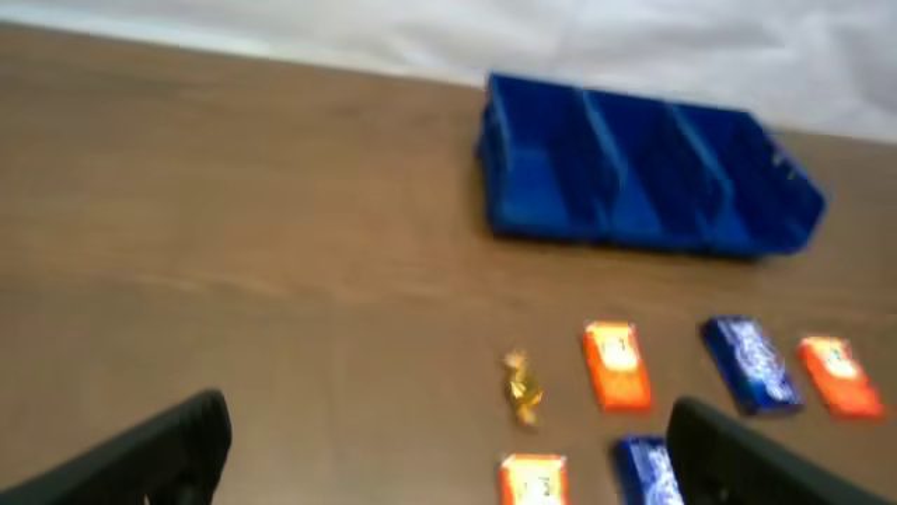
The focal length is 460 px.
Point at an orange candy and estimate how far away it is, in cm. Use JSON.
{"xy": [618, 371], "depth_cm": 33.5}
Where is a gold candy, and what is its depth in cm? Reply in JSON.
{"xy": [524, 390], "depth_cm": 31.1}
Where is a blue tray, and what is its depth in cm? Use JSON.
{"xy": [618, 169], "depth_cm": 37.1}
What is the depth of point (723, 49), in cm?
55.4
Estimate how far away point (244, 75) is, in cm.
51.3
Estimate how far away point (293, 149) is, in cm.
44.2
